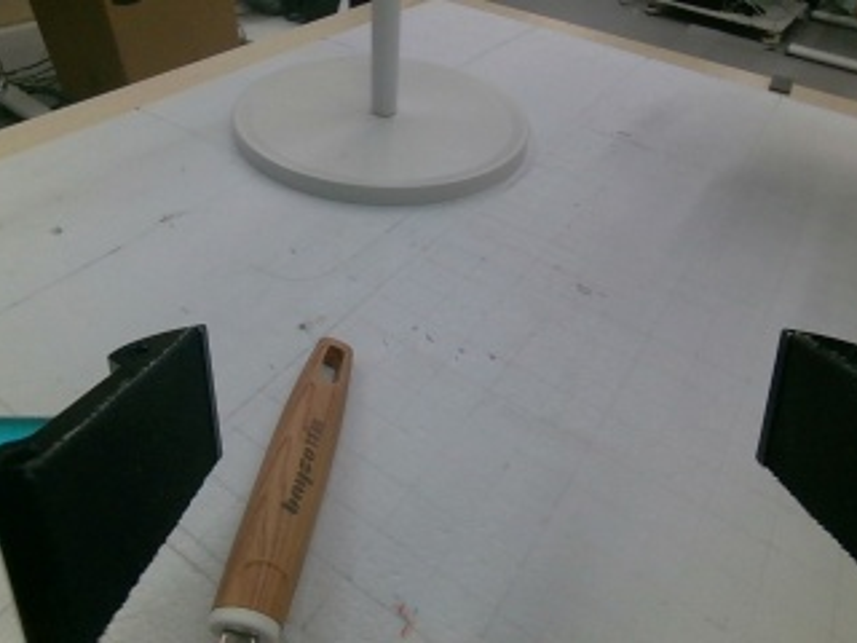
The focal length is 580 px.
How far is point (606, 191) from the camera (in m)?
0.39
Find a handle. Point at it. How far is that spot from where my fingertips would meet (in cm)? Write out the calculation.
Where the fingertips would meet: pixel (481, 360), depth: about 11.4 cm
Handle: pixel (279, 518), depth: about 18.2 cm
Forward = object depth - fingertip depth = 18.2 - 11.4 = 6.8 cm
Right of the fingertips: about -5.7 cm
Down from the fingertips: about 5.4 cm
Distance = sqrt(forward^2 + right^2 + down^2) = sqrt(6.8^2 + (-5.7)^2 + 5.4^2) = 10.4 cm
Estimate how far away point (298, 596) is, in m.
0.18
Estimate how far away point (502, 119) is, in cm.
42.8
